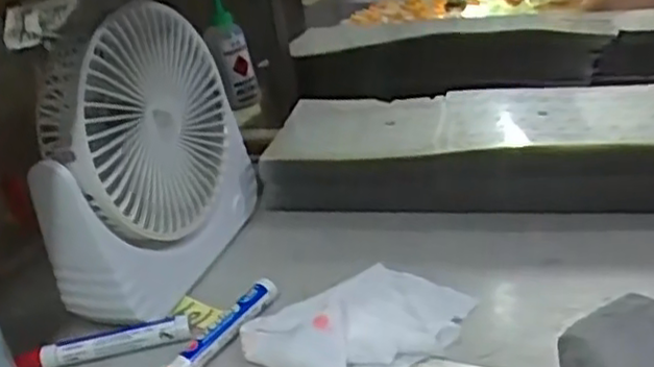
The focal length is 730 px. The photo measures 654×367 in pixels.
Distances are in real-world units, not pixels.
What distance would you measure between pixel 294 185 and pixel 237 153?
0.06 metres

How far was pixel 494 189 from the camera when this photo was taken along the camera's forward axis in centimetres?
55.5

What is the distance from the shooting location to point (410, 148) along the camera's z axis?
57.1 centimetres

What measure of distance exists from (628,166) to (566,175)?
0.04 m

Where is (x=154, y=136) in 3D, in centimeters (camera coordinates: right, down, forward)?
(-12.0, -3.3, 51.1)

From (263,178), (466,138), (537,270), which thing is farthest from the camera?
(263,178)

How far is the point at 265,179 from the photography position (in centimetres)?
61.5

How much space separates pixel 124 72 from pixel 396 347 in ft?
0.83

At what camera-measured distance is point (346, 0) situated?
1.54m

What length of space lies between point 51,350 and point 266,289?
0.483 ft

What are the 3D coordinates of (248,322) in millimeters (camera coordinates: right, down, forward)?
(-52, 93, 485)

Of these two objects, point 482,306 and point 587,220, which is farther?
point 587,220

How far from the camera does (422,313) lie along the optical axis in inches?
18.35

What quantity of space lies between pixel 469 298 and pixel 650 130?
0.18 metres

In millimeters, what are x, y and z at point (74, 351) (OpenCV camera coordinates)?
(-168, 112, 490)

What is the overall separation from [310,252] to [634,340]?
0.906 ft

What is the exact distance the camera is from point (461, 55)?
72.3 cm

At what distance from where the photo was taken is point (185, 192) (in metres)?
0.54

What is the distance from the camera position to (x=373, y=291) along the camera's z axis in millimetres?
490

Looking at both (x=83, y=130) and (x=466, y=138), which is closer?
(x=83, y=130)

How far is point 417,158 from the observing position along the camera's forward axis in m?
0.56

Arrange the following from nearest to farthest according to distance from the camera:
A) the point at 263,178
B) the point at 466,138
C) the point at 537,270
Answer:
the point at 537,270
the point at 466,138
the point at 263,178

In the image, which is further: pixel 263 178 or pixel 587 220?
pixel 263 178
